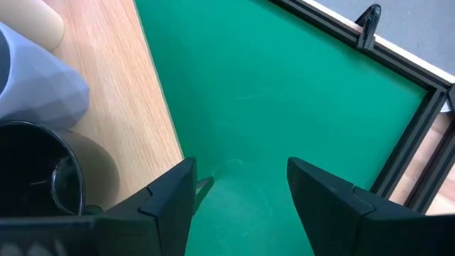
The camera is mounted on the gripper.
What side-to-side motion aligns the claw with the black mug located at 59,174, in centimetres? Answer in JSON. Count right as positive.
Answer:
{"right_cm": -18.6}
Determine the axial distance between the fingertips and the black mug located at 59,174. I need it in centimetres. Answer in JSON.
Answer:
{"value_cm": 11.1}
